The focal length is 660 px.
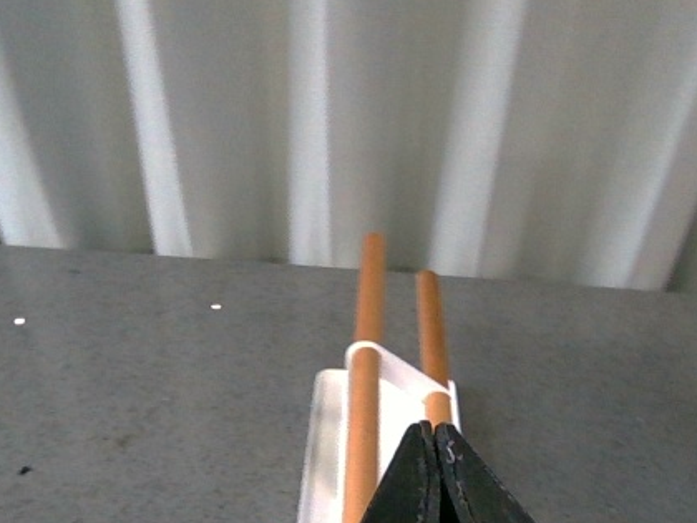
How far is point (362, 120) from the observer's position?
0.594 metres

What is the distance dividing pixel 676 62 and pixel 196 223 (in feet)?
1.481

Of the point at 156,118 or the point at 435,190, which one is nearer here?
the point at 156,118

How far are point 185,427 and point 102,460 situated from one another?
0.196 ft

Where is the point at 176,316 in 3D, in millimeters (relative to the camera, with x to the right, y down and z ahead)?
(-153, 49, 590)

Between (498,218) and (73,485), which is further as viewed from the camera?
(498,218)

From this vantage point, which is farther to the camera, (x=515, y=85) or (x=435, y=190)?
(x=435, y=190)

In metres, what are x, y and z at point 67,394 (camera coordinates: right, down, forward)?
(-0.213, 0.101, 0.497)

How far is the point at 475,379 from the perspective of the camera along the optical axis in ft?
1.739

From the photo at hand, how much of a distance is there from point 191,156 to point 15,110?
158 millimetres

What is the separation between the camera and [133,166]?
26.11 inches

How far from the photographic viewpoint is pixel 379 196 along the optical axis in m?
0.644

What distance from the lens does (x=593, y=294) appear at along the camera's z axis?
65.3cm

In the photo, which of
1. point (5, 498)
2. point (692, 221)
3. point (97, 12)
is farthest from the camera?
point (692, 221)

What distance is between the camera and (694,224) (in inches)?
26.02

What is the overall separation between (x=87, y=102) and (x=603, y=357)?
52.7cm

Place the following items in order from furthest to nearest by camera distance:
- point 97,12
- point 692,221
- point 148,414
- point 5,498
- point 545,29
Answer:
point 692,221, point 97,12, point 545,29, point 148,414, point 5,498

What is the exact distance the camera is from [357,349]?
1.084 feet

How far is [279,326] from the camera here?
584 mm

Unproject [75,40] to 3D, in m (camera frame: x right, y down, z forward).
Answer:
(-0.243, -0.196, 0.606)

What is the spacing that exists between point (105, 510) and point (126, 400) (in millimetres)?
103

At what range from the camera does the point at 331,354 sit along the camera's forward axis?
21.67 inches

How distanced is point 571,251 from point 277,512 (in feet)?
1.376
